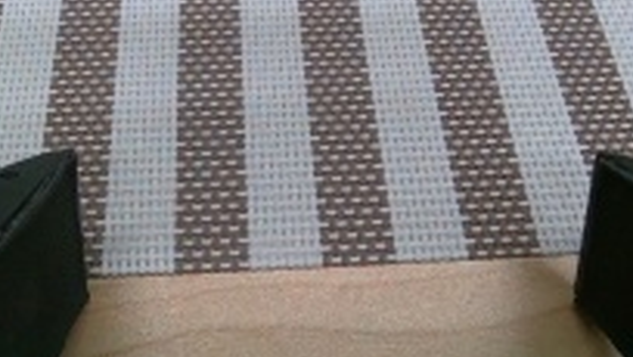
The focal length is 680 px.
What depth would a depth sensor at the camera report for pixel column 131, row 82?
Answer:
About 117 mm from the camera.
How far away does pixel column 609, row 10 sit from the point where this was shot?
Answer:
It's 131 mm away.
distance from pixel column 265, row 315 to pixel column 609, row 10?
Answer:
It's about 88 mm.
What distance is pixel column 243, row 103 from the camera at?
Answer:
It's roughly 116 mm from the lens.
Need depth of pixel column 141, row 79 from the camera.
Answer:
Roughly 118 mm.
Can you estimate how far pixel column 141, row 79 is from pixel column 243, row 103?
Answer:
Around 19 mm, point to point.
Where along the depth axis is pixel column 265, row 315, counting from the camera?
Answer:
Close to 100 mm.
